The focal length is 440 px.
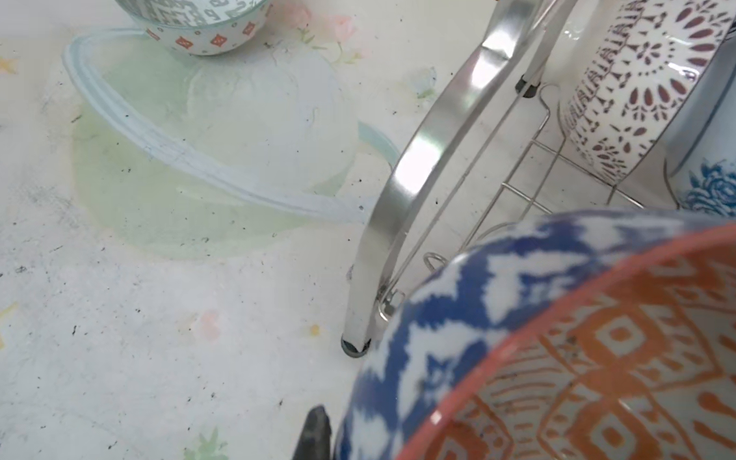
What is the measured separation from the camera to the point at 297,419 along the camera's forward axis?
0.235 metres

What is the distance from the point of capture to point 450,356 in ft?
0.210

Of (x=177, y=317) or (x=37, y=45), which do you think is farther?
(x=37, y=45)

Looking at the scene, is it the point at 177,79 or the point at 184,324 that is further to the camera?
the point at 177,79

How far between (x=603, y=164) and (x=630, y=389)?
0.124 meters

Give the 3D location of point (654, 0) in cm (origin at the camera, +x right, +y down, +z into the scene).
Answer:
(12.2, -9.2, 18.5)

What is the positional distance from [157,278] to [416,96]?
8.50 inches

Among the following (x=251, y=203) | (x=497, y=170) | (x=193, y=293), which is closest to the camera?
(x=193, y=293)

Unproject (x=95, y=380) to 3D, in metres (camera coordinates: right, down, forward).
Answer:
(-0.143, 0.073, 0.230)

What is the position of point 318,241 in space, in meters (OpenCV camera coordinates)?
(-0.032, 0.005, 0.276)

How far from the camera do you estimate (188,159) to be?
11.34 inches

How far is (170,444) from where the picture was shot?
224mm

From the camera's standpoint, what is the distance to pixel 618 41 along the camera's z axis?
7.59 inches

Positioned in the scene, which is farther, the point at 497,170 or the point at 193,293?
the point at 497,170

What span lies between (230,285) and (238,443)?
0.254 feet

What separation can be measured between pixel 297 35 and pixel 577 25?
215 millimetres

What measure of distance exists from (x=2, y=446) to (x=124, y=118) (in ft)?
0.624

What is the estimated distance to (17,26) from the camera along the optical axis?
319 millimetres

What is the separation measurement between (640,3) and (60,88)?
36.1cm

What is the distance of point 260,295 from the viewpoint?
0.845 feet

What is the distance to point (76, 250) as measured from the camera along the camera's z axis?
10.08 inches

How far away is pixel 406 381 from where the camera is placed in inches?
2.69

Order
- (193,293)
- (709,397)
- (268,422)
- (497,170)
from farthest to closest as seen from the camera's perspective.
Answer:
1. (497,170)
2. (193,293)
3. (268,422)
4. (709,397)
